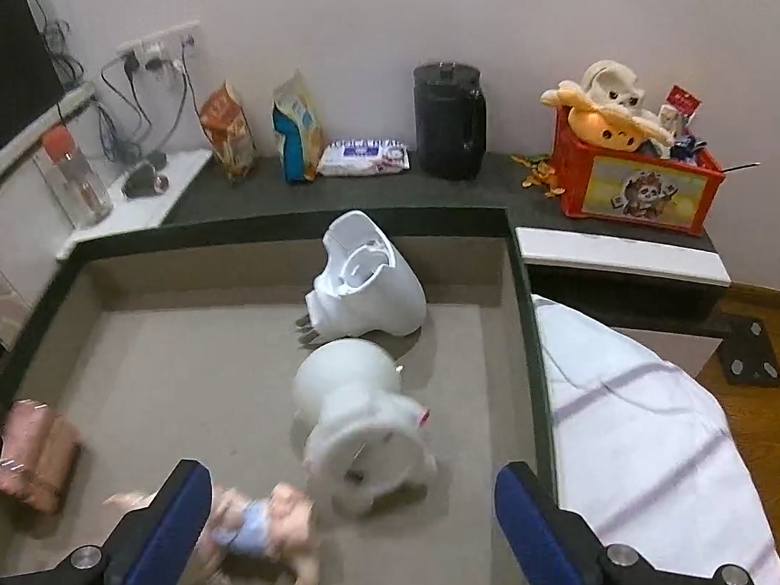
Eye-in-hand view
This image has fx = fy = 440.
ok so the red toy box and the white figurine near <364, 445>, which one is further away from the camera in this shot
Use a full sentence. Of the red toy box and the white figurine near <364, 445>, the camera is farther from the red toy box.
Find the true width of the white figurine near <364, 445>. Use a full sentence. To grasp the white figurine near <364, 445>, the gripper must open about 43 mm.
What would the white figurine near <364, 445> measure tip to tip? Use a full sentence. Lengthwise, the white figurine near <364, 445> comes in at around 69 mm.
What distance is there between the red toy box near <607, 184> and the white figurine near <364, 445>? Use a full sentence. Going straight from the red toy box near <607, 184> to the white figurine near <364, 445> covers 776 mm.
